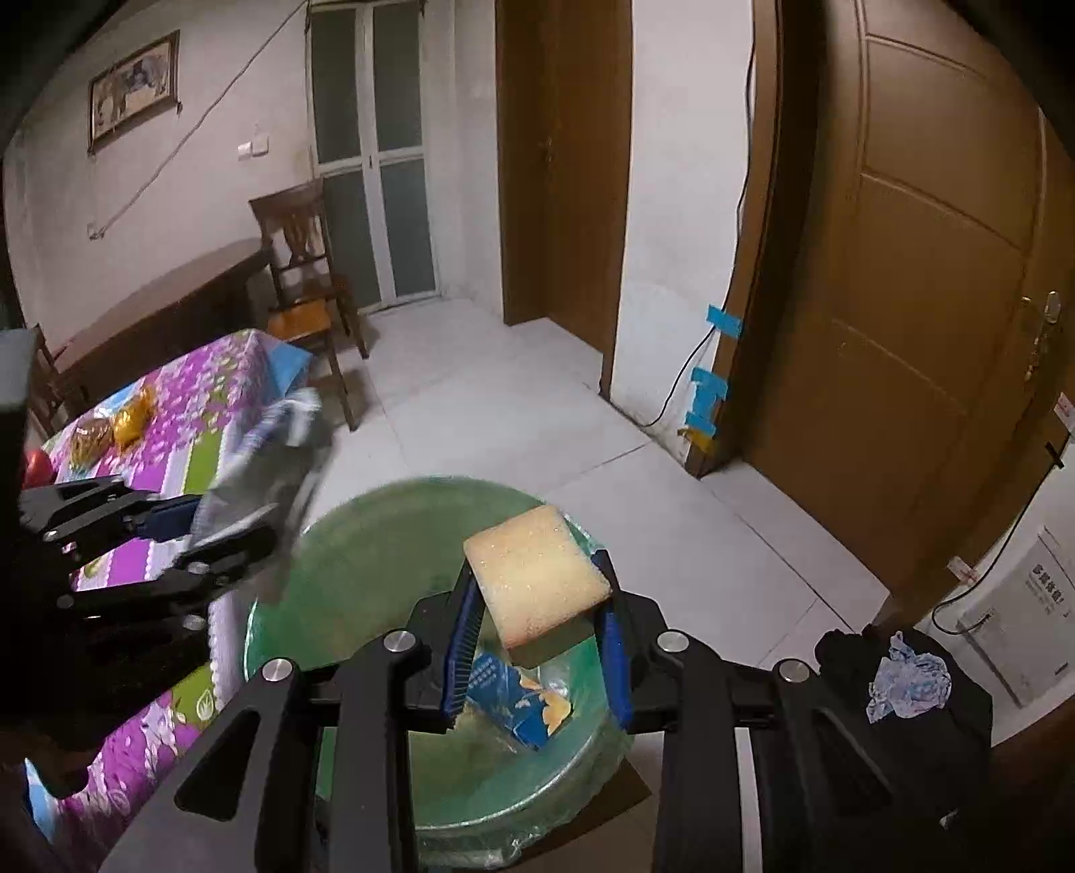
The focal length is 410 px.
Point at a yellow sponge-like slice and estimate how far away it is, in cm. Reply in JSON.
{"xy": [538, 581], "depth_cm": 9.5}
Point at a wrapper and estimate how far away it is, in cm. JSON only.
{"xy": [269, 463], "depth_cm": 14.9}
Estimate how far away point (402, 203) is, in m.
2.113
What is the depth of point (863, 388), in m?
0.884
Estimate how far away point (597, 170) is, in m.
1.443
